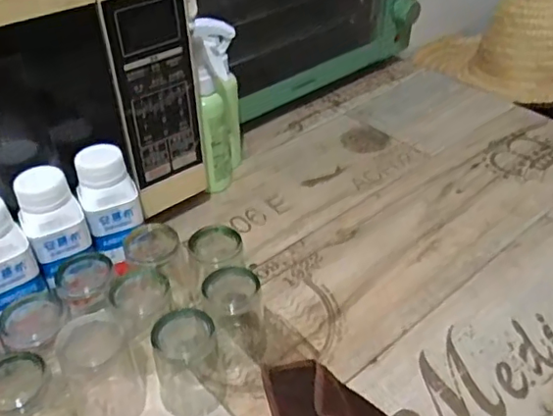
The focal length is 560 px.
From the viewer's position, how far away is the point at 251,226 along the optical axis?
0.609 meters

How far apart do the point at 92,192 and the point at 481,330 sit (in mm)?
358

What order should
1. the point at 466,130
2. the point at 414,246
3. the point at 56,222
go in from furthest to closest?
1. the point at 466,130
2. the point at 414,246
3. the point at 56,222

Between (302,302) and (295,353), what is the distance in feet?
0.187

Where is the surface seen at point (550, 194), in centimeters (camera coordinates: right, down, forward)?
(31.1, -1.5, 64.1)

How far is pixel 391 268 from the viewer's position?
561 millimetres

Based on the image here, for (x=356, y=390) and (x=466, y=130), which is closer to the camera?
(x=356, y=390)

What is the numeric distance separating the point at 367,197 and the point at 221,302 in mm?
249

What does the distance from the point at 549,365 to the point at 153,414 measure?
0.327m

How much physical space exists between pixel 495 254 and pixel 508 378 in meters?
0.147

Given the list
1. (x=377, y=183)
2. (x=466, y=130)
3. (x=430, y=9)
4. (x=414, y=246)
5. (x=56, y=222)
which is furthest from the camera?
(x=430, y=9)

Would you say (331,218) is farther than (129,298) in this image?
Yes

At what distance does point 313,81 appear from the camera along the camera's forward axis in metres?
0.793

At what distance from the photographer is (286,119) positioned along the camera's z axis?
0.778 metres

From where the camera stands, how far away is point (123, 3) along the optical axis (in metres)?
0.452

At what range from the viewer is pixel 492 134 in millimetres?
744

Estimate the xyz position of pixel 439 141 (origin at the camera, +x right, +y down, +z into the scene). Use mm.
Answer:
(213, -87, 738)

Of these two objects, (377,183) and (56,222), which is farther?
(377,183)

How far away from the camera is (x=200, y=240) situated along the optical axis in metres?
0.485

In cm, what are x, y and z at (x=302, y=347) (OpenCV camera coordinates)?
(2.2, 12.1, 48.7)

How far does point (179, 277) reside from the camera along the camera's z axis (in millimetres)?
550

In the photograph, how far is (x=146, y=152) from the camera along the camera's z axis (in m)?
0.538

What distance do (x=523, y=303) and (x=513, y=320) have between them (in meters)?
0.025
